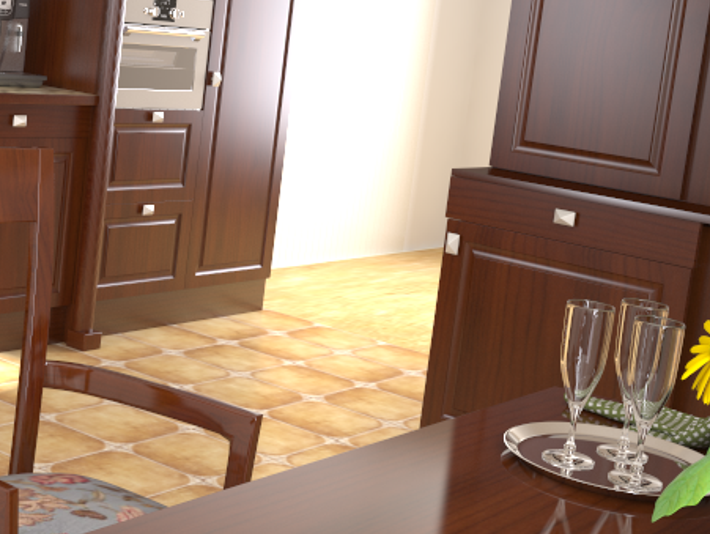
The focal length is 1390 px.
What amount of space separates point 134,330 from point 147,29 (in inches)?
40.7

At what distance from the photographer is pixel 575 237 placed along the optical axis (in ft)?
10.9

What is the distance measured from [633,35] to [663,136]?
25 cm

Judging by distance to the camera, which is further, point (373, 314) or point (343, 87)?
point (343, 87)

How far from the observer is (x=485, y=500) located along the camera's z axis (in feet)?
3.87

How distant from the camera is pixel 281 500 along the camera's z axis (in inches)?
43.6

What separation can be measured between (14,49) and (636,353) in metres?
3.38

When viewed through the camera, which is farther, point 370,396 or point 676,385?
point 370,396

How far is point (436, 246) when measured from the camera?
7.48 m

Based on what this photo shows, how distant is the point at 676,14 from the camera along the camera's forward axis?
332 centimetres

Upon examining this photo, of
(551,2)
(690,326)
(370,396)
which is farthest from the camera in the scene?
(370,396)

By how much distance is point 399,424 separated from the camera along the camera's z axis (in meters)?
4.07

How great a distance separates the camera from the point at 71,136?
14.0ft

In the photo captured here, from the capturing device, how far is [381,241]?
7006mm

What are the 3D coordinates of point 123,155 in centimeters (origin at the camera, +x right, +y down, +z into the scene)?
(-75, -36, 447)

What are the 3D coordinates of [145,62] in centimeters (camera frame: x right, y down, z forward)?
(-68, -67, 448)

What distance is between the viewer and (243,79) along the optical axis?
4908 mm

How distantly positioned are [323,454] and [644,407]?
2.49 metres

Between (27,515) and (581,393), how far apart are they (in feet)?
1.85

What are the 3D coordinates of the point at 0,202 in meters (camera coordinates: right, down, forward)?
(-0.42, -0.08, 1.61)

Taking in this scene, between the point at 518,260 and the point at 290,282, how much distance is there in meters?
2.67

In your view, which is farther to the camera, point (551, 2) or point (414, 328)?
point (414, 328)

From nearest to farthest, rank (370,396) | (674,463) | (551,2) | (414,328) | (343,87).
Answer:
(674,463) < (551,2) < (370,396) < (414,328) < (343,87)
